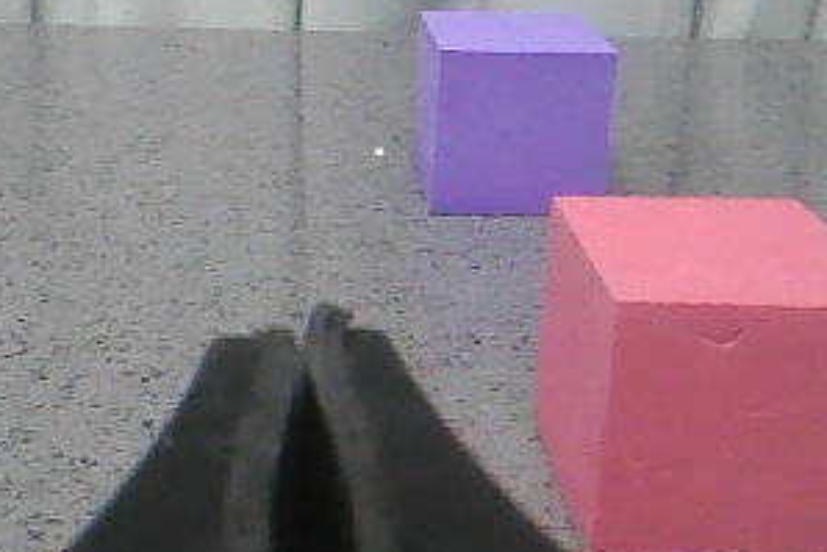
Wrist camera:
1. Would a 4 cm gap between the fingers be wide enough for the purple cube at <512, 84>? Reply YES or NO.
NO
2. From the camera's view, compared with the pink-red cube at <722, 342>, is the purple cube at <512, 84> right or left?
left
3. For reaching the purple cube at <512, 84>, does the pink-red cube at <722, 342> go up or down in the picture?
up
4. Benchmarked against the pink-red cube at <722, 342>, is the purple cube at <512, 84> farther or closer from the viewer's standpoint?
farther
